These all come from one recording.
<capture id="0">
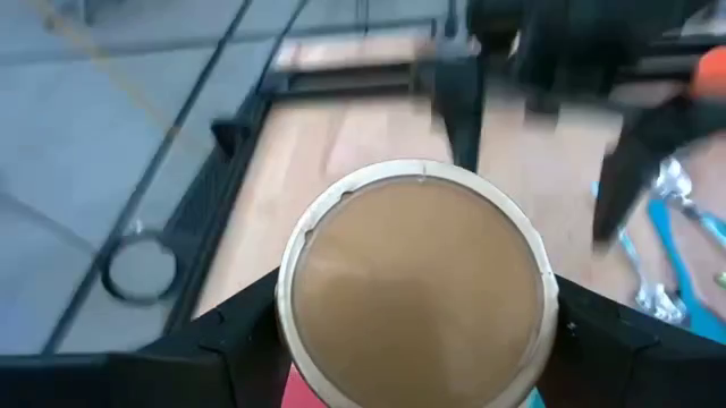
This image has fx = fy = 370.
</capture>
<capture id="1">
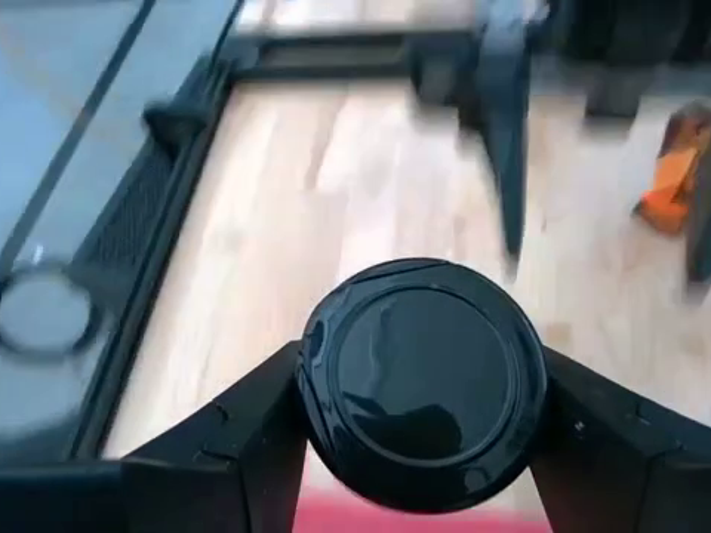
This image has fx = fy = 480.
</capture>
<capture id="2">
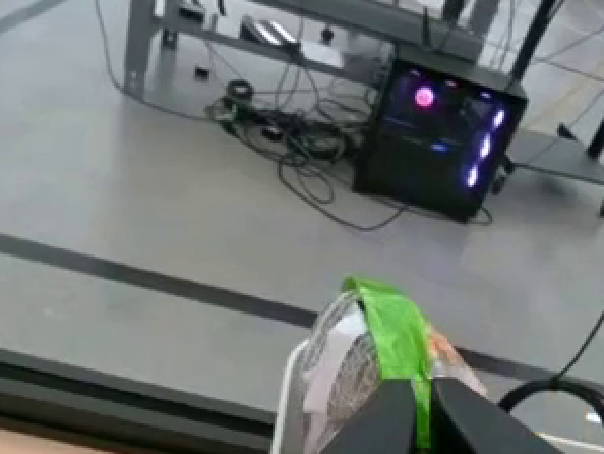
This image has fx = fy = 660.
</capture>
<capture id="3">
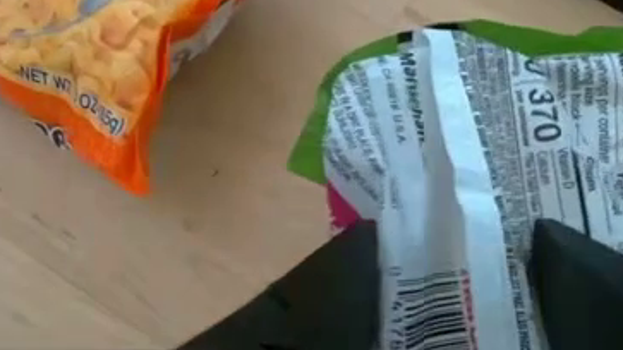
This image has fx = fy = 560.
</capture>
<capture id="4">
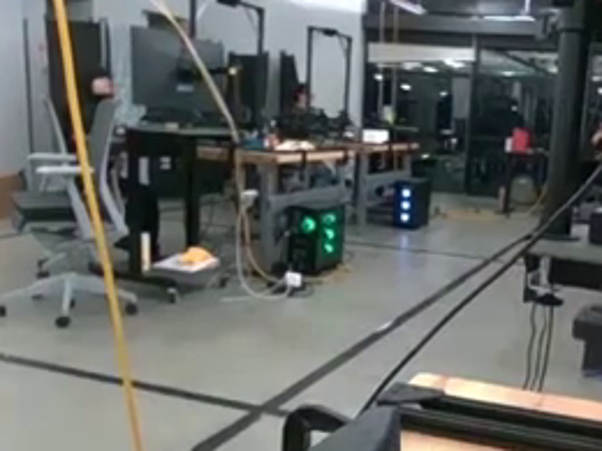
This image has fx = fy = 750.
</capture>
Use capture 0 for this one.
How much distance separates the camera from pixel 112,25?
2852 mm

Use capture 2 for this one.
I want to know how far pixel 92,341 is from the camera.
1455 mm

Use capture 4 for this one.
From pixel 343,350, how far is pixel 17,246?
2947 mm

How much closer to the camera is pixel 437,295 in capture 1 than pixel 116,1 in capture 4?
6422 mm

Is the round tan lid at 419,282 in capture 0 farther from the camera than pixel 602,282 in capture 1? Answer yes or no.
No

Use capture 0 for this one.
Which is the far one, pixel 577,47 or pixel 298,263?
Pixel 577,47

